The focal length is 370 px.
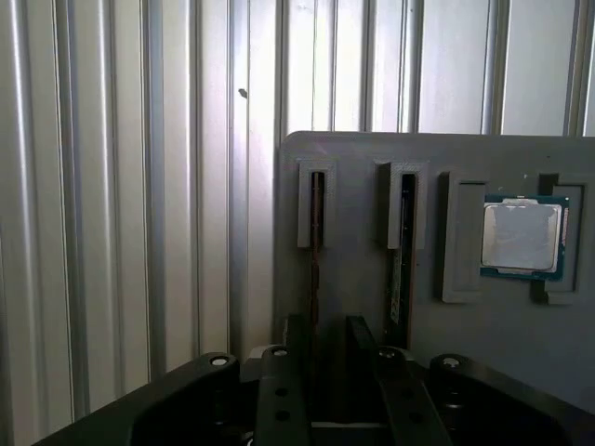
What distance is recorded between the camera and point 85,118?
171 mm

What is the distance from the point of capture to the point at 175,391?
0.091 meters

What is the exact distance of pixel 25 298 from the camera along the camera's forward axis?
0.590 feet

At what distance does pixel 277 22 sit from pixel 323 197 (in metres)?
0.085

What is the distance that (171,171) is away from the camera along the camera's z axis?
17.3 cm

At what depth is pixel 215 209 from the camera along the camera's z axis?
0.175 m

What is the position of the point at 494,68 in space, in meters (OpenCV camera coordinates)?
(0.090, -0.073, 0.168)

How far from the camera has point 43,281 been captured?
17.9 centimetres

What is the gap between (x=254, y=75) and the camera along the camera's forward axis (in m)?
0.169

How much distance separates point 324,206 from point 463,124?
80 mm

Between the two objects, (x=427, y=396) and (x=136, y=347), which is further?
(x=136, y=347)

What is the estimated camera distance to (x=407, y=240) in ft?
0.498

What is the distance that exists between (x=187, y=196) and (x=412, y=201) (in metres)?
0.102

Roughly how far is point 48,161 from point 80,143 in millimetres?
18

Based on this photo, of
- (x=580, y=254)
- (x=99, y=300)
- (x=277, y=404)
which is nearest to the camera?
(x=277, y=404)

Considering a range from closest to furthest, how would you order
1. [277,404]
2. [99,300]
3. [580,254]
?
[277,404]
[580,254]
[99,300]

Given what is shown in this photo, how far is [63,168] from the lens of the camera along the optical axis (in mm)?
173

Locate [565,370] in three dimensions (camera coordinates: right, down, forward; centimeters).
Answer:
(12.8, 6.9, 17.4)

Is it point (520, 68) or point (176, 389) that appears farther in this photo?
point (520, 68)

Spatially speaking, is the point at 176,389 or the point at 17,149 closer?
the point at 176,389

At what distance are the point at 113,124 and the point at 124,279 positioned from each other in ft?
0.244

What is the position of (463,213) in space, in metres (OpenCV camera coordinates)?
(0.072, -0.006, 0.160)

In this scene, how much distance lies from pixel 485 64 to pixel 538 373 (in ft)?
0.486
